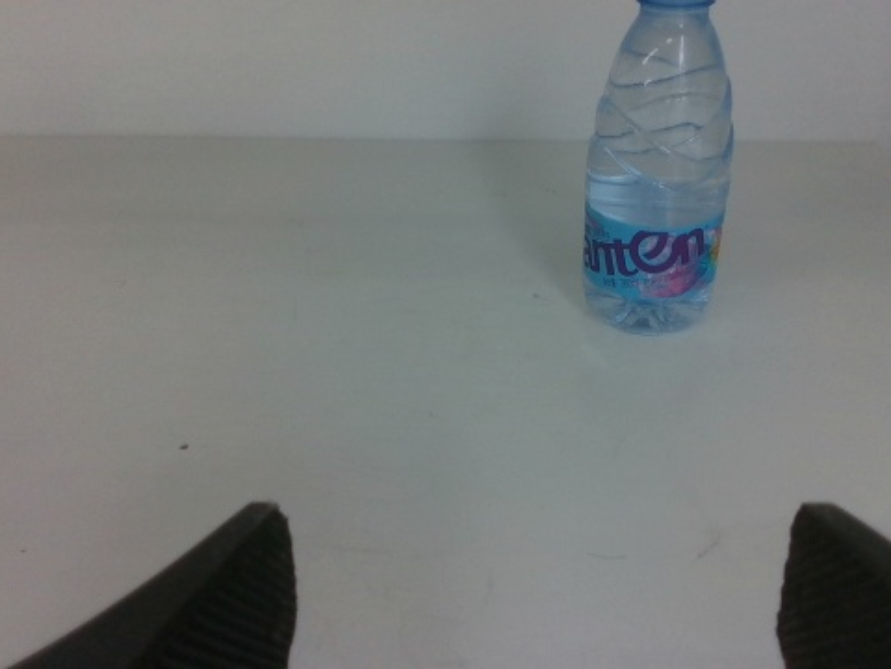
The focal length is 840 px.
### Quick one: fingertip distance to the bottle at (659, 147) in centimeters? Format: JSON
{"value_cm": 26.7}

